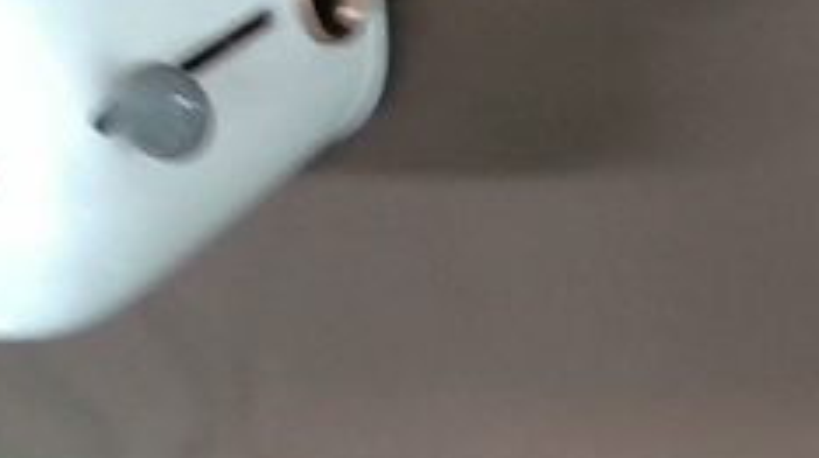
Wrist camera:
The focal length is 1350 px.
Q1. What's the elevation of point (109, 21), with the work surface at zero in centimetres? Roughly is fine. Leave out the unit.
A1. 13

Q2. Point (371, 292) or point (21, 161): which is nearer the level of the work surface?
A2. point (371, 292)

